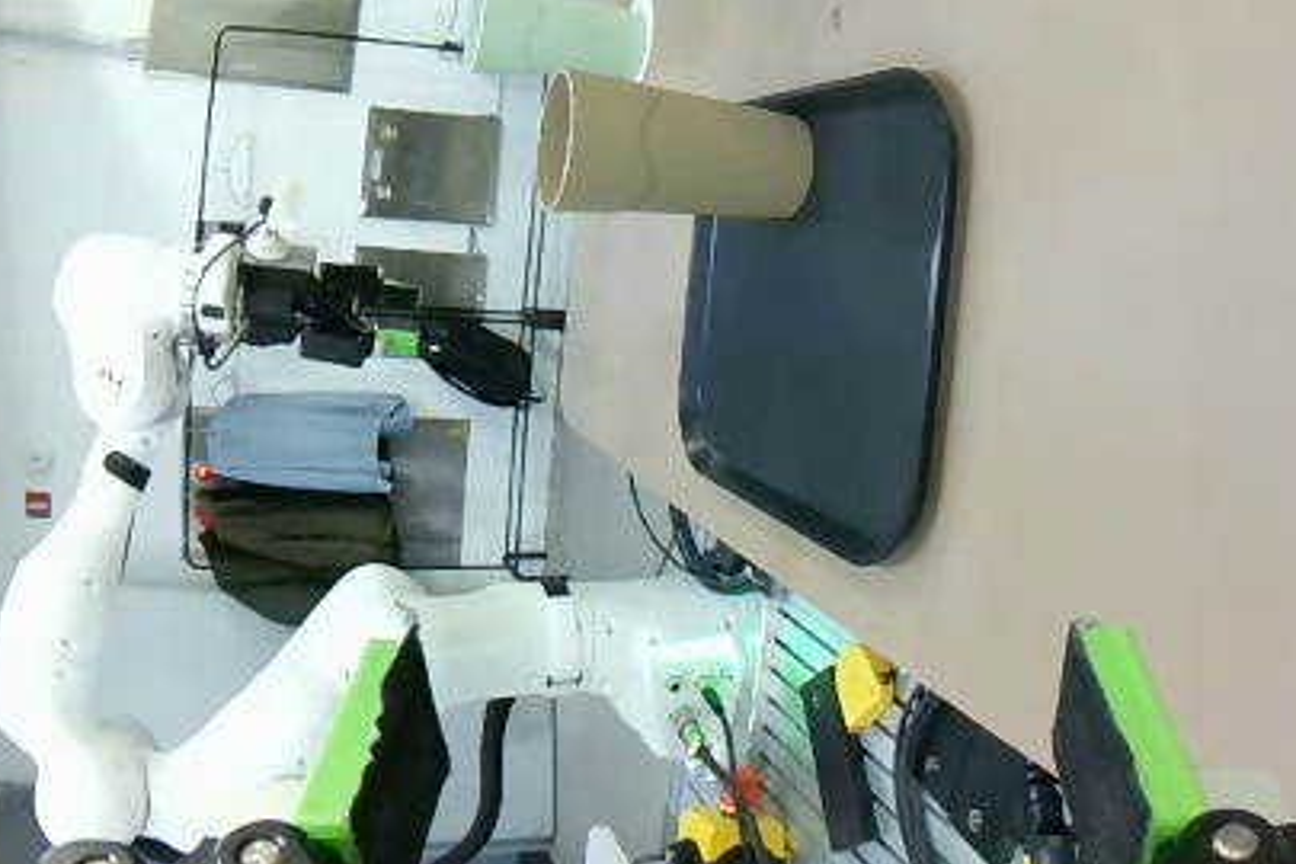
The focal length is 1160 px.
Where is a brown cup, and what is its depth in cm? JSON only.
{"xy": [628, 145], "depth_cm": 65.0}
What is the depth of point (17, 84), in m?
3.744
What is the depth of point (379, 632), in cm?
94.8
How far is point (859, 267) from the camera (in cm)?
64.8
